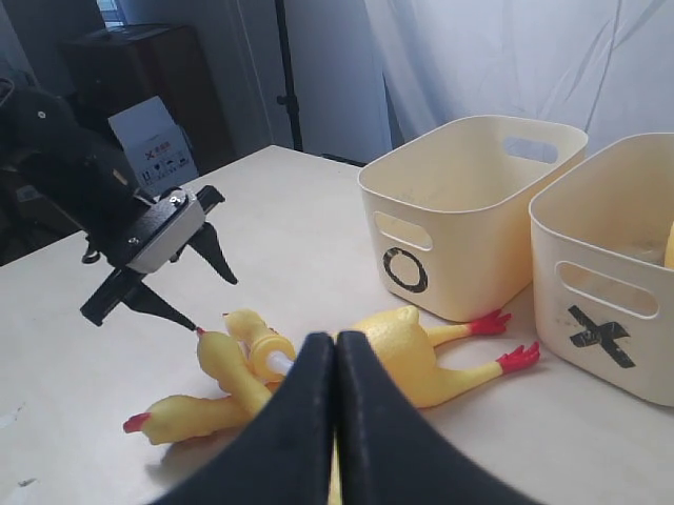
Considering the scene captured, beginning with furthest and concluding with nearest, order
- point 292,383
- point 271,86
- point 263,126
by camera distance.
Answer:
1. point 263,126
2. point 271,86
3. point 292,383

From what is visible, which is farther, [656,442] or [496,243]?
[496,243]

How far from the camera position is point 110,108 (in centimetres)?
200.2

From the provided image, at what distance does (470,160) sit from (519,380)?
0.32m

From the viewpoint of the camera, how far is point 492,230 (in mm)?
489

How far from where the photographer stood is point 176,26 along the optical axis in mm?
1987

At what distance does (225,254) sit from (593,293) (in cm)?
50.6

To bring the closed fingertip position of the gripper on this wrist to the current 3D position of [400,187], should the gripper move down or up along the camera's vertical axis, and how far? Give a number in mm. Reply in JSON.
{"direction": "up", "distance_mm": 85}

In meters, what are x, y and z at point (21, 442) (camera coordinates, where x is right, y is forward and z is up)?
(-0.307, 0.512, -0.208)

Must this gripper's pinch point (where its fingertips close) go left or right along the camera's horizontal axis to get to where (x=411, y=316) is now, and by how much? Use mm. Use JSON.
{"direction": "right", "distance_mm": 68}

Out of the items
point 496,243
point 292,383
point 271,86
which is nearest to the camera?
point 292,383

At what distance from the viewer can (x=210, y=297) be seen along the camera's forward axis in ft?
2.23

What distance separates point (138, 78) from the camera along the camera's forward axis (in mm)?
1892

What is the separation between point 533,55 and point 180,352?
2.150 ft

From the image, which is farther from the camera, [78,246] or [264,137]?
[264,137]

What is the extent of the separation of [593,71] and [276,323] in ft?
1.83

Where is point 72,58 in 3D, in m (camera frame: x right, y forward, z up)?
(-1.088, 2.165, 0.713)

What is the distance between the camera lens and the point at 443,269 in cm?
51.7

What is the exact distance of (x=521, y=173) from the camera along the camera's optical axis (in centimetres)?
67.7

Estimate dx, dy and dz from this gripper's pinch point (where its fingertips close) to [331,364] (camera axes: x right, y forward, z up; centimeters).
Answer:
(0.0, -2.2, 0.7)

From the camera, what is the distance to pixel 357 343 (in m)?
0.11

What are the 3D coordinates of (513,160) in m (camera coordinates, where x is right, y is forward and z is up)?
(0.233, 0.682, 0.092)

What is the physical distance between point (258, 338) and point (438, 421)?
6.81 inches

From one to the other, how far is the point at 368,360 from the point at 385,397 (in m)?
0.01

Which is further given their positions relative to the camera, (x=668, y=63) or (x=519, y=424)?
(x=668, y=63)

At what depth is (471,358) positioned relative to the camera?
511 mm

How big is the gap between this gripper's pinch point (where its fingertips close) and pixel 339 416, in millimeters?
23
